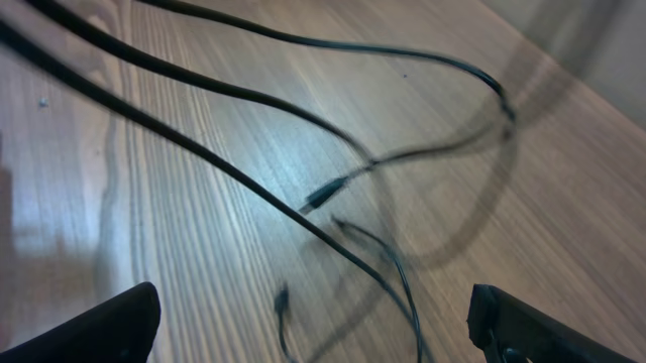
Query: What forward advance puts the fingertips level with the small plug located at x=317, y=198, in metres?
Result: 0.233 m
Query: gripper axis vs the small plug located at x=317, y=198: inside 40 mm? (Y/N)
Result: N
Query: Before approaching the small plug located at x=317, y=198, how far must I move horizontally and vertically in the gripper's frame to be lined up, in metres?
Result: 0.004 m left and 0.088 m down
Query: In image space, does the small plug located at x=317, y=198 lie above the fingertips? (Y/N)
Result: Y
